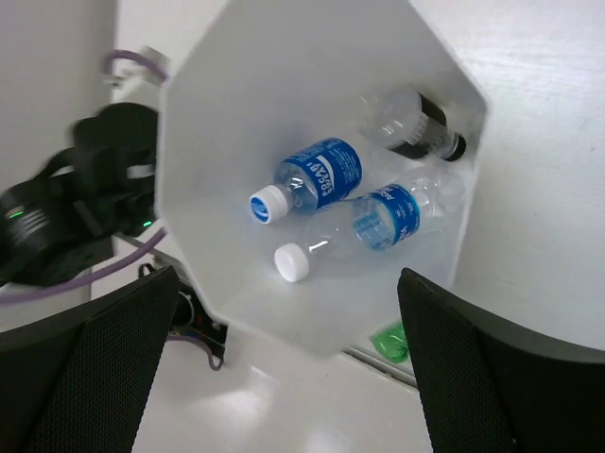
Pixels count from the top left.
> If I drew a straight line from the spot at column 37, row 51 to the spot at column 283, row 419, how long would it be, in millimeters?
754
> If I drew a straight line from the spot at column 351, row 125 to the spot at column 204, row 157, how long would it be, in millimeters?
183
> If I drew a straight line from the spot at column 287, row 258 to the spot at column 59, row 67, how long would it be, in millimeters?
654
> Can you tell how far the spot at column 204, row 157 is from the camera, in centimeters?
28.3
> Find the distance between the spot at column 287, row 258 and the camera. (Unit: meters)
0.302
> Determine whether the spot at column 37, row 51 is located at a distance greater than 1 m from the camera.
no
